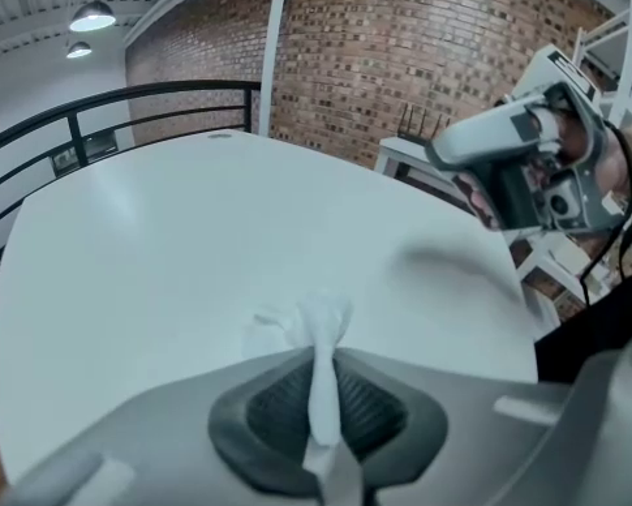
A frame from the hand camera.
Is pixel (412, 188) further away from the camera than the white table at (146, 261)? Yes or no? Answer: Yes
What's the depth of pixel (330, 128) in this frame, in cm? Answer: It's roughly 141.3cm from the lens.
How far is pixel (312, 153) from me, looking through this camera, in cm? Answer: 41.2cm.
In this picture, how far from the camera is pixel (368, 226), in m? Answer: I'd say 0.233m.
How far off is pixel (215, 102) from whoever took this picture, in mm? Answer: 1773mm.
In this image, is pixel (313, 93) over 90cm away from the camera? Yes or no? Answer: Yes
